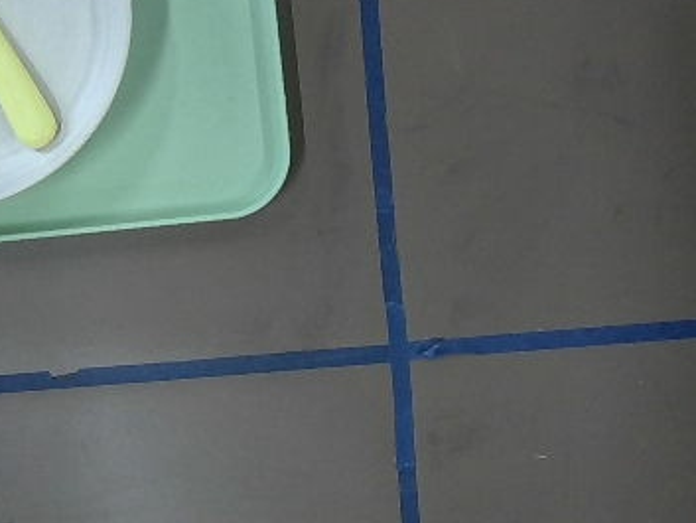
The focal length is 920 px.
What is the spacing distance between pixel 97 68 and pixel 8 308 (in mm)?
139

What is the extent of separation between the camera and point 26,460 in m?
0.499

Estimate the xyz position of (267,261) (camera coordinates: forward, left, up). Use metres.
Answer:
(0.493, 0.044, 0.000)

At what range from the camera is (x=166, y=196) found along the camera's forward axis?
490mm

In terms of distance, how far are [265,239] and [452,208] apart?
4.01 inches

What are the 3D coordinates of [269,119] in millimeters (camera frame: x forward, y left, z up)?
(487, 42, 76)

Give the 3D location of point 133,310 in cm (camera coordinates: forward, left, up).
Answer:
(49.4, 11.6, -2.7)

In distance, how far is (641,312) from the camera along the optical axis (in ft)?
1.620

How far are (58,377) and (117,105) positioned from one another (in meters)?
0.151

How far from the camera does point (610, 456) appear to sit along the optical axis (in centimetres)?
49.8

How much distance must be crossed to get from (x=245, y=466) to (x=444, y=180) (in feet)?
0.618

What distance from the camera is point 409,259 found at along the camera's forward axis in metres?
0.493

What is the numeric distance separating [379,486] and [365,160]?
17.6cm

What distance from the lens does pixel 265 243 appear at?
0.492 metres

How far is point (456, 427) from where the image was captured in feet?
1.631

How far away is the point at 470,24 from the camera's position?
19.13 inches

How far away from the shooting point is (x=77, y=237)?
49.3 cm

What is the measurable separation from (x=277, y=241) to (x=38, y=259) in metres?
0.130
